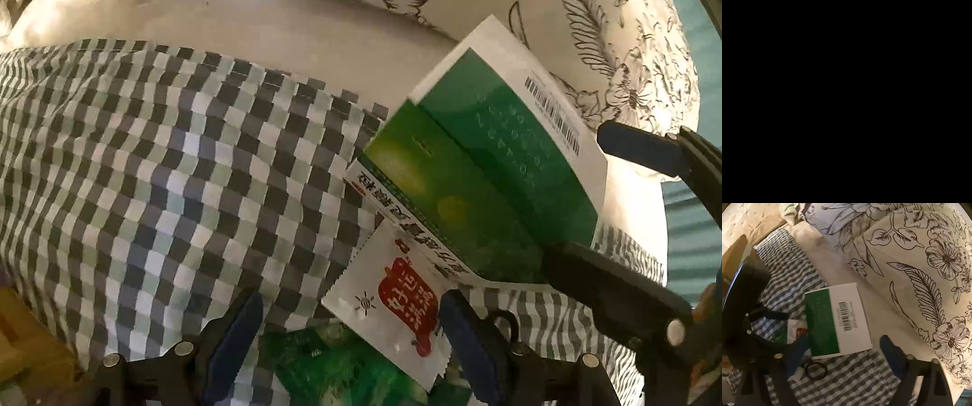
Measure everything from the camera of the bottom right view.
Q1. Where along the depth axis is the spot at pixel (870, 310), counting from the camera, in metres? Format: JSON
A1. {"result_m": 0.182}

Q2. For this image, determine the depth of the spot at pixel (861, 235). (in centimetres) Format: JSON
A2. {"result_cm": 12.2}

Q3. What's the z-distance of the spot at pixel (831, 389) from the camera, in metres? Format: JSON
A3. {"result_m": 0.132}

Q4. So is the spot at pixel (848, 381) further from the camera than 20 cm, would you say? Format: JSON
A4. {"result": false}

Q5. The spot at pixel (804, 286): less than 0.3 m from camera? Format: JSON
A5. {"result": true}

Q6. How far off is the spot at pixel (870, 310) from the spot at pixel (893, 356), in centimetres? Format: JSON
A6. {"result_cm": 11.3}

